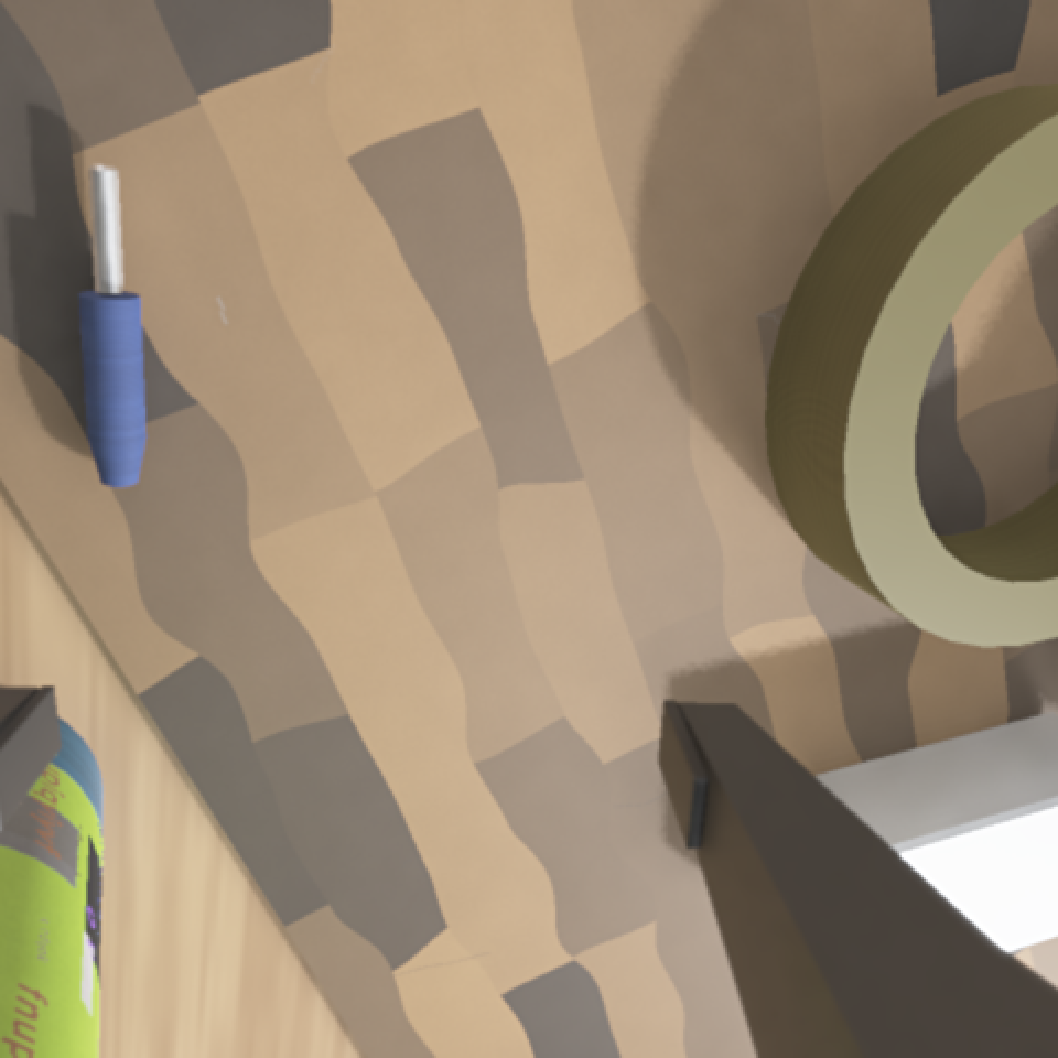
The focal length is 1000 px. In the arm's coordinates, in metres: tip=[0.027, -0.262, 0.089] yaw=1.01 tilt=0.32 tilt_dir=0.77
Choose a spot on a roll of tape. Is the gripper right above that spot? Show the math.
Roll of tape: pixel (884, 349)
Spot straight below the gripper: (264, 479)
Offset right in the picture: about 0.101 m
Offset up in the picture: about 0.022 m
Picture right, in the arm's axes = (cos(yaw), sin(yaw)) = (cos(1.01), sin(1.01)) = (0.532, 0.847)
Picture up, in the arm's axes = (-sin(yaw), cos(yaw)) = (-0.847, 0.532)
Move = offset right * picture right + offset up * picture up = 0.101 * (0.532, 0.847) + 0.022 * (-0.847, 0.532) = (0.035, 0.097) m
Goal = tip + move = (0.027, -0.262) + (0.035, 0.097) = (0.062, -0.165) m
Distance to move = sqrt(0.035^2 + 0.097^2) = 0.103 m
Lined up (within 0.02 m)? 0.103 >= 0.02, so no
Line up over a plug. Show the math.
Plug: pixel (111, 344)
Spot straight below the gripper: (264, 479)
Offset right in the picture: about -0.021 m
Offset up in the picture: about 0.026 m
Picture right, in the arm's axes = (cos(yaw), sin(yaw)) = (cos(1.01), sin(1.01)) = (0.532, 0.847)
Picture up, in the arm's axes = (-sin(yaw), cos(yaw)) = (-0.847, 0.532)
Move = offset right * picture right + offset up * picture up = -0.021 * (0.532, 0.847) + 0.026 * (-0.847, 0.532) = (-0.033, -0.004) m
Goal = tip + move = (0.027, -0.262) + (-0.033, -0.004) = (-0.006, -0.266) m
Distance to move = sqrt((-0.033)^2 + (-0.004)^2) = 0.033 m
Lined up before the move (within 0.02 m)? 0.033 >= 0.02, so no
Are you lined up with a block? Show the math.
Block: pixel (1006, 823)
Spot straight below the gripper: (264, 479)
Offset right in the picture: about 0.151 m
Offset up in the picture: about -0.084 m
Picture right, in the arm's axes = (cos(yaw), sin(yaw)) = (cos(1.01), sin(1.01)) = (0.532, 0.847)
Picture up, in the arm's axes = (-sin(yaw), cos(yaw)) = (-0.847, 0.532)
Move = offset right * picture right + offset up * picture up = 0.151 * (0.532, 0.847) + (-0.084) * (-0.847, 0.532) = (0.151, 0.083) m
Goal = tip + move = (0.027, -0.262) + (0.151, 0.083) = (0.178, -0.179) m
Distance to move = sqrt(0.151^2 + 0.083^2) = 0.172 m
Lined up (within 0.02 m)? 0.172 >= 0.02, so no
